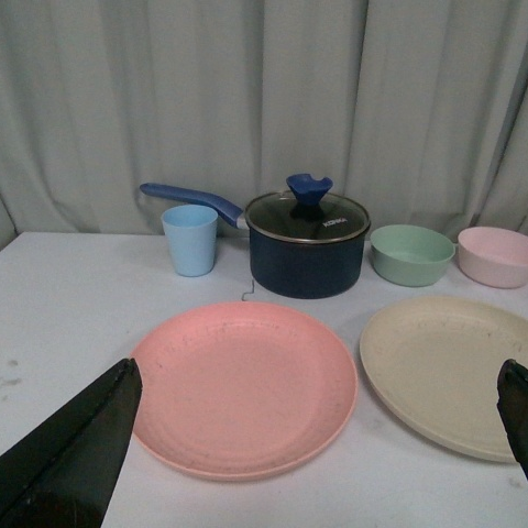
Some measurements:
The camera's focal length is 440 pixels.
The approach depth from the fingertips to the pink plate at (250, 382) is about 10.0 in.
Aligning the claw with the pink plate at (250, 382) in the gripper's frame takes 1.2 in to the left and 10.0 in down.
